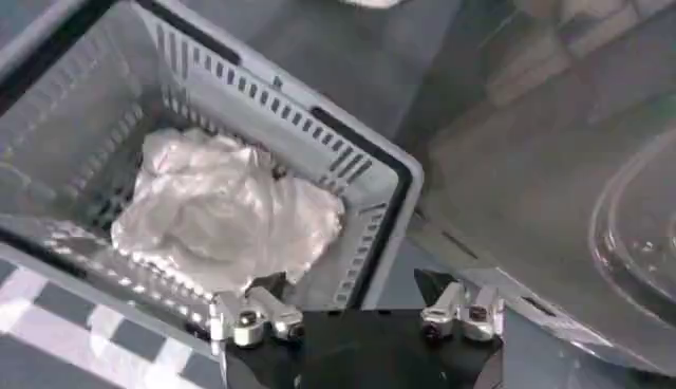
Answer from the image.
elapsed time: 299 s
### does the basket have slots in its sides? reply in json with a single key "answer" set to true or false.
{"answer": true}

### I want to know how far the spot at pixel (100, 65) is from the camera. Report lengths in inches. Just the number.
14.9

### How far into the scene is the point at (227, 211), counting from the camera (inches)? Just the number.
18.5

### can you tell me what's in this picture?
a robot gripper is reaching toward a grey plastic basket with a crumpled, whitish, shiny-looking item inside, next to a large grey appliance-like object on the right.

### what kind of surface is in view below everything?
it looks like a grey floor with some pale patches of light on it.

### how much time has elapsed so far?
299 seconds have elapsed.

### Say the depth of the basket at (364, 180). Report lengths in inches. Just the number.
18.2

